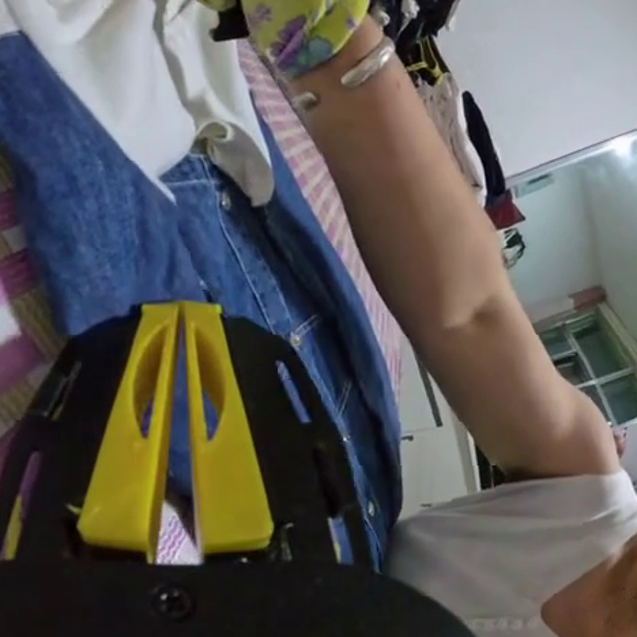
how much further back is pixel [281, 256] compared to pixel [229, 360]
I need it in m. -> 0.262
how much further back is pixel [534, 287] compared to pixel [38, 121]
I need it in m. -> 4.699
how much further back is pixel [154, 229] compared to pixel [232, 576]
I need it in m. -> 0.124
Is it more than 0.2 metres from the camera to pixel [315, 304]? -> Yes.
